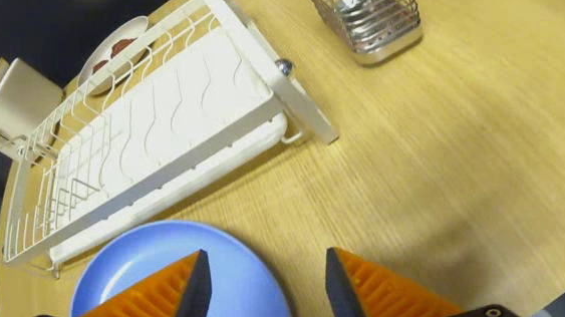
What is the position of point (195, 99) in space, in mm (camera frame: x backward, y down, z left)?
(-353, -74, 98)

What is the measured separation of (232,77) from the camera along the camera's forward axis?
34.0 centimetres

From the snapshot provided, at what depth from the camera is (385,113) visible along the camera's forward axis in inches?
9.14

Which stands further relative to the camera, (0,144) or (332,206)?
(0,144)

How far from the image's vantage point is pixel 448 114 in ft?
0.672

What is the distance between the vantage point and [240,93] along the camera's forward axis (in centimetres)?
32.2

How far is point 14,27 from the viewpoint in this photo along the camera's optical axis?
1.791ft

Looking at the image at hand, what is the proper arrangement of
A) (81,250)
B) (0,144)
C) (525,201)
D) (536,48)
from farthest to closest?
(0,144), (81,250), (536,48), (525,201)

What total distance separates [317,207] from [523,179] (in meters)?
0.139

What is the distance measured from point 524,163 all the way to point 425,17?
0.178m

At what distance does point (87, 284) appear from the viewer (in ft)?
0.835

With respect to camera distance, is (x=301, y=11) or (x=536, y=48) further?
(x=301, y=11)

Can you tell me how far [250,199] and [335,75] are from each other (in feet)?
0.462

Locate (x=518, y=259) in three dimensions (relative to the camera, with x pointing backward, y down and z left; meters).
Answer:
(-0.139, 0.069, -0.131)

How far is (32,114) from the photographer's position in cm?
45.5

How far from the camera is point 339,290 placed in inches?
4.61

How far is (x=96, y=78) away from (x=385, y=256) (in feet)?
1.231
